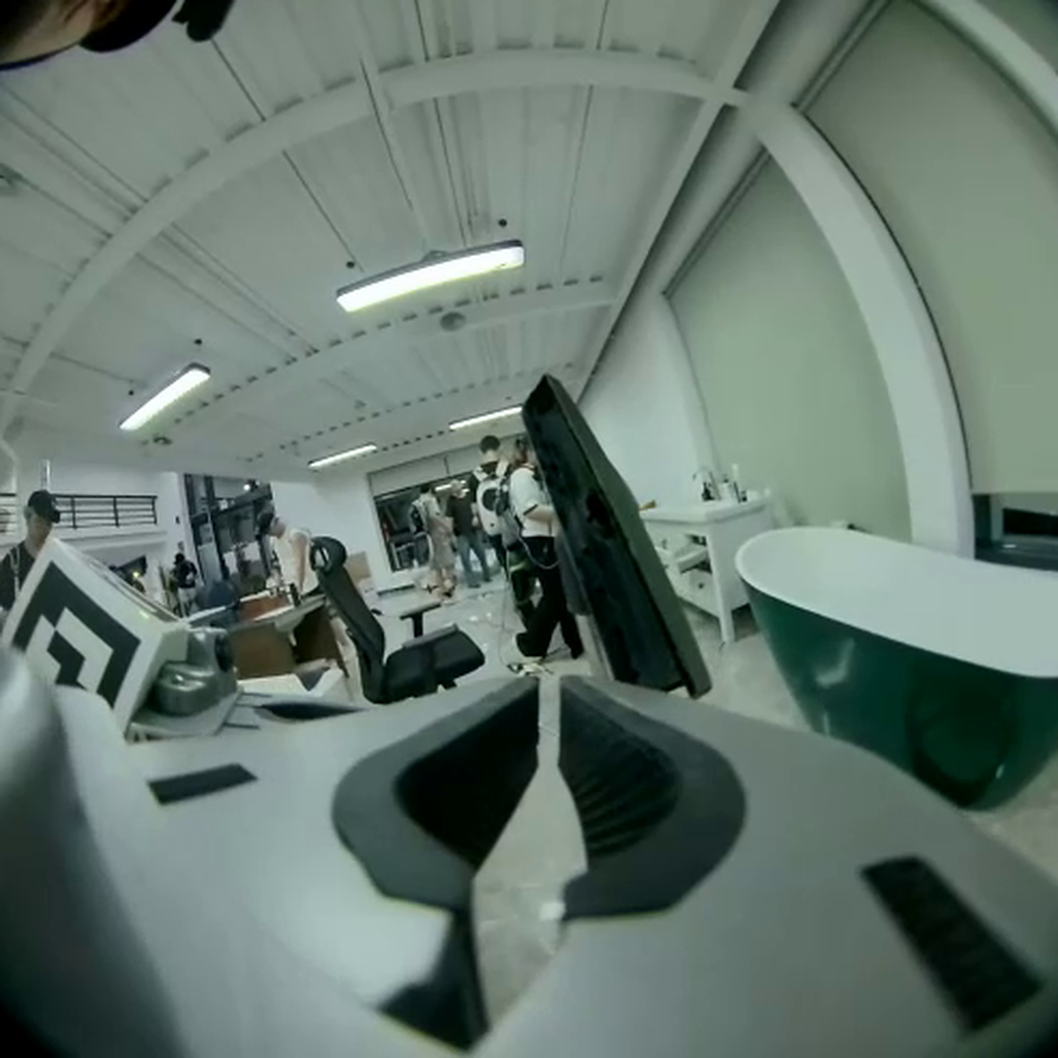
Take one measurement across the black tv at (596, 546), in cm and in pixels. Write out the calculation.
Physical size ≈ 5.9 cm
Opposite edges: (561, 562), (642, 527)
Size in the image = √((642 - 561)² + (562 - 527)²) = 88 px
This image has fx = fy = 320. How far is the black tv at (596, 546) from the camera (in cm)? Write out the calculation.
Distance from the camera = focal length × physical size / size in the image = 320 × 5.9 / 88 = 21.5 cm
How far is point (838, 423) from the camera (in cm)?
127.1
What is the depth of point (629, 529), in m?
0.191
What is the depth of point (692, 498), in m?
2.649
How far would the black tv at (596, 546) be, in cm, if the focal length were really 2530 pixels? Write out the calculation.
Distance from the camera = focal length × physical size / size in the image = 2530 × 5.9 / 88 = 169.6 cm
